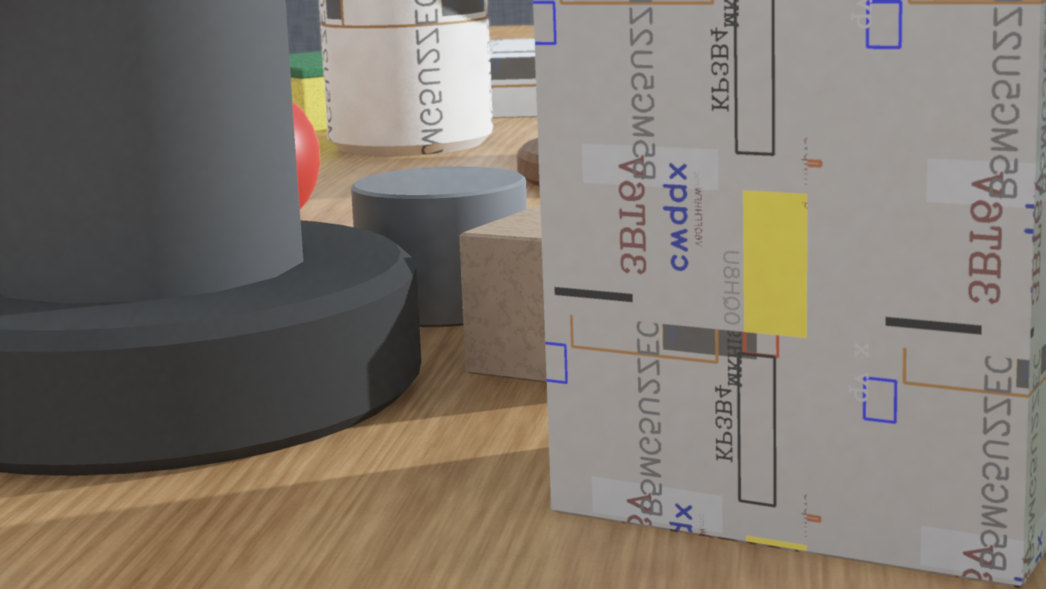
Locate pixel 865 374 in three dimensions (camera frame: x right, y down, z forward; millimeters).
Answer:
(64, 15, 321)

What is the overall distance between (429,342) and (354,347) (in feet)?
0.284

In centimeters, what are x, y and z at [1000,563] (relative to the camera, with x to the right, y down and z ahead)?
(8.8, 5.0, 31.6)

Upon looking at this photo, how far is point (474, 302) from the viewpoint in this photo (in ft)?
1.522

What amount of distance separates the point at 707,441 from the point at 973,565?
2.21 inches

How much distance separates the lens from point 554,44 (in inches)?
13.33

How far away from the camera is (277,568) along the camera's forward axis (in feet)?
1.113

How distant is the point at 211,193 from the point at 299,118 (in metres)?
0.257

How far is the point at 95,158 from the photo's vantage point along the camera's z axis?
409 mm

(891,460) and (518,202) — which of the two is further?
(518,202)

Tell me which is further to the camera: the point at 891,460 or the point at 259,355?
the point at 259,355

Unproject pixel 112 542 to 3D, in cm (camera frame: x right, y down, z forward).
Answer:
(-8.5, 5.2, 35.7)

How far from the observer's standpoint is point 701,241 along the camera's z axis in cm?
33.2

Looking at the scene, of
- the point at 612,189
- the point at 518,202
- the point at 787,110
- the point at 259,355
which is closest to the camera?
the point at 787,110

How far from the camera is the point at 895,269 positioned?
31.4 cm

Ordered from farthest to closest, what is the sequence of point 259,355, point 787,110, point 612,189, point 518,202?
point 518,202
point 259,355
point 612,189
point 787,110

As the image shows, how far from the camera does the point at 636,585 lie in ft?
1.063

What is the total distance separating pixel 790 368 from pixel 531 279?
0.135 metres

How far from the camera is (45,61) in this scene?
40.4 centimetres

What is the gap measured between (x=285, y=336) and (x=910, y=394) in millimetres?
154

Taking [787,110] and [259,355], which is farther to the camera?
[259,355]

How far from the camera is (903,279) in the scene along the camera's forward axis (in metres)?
0.313

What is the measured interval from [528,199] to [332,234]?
0.248 m
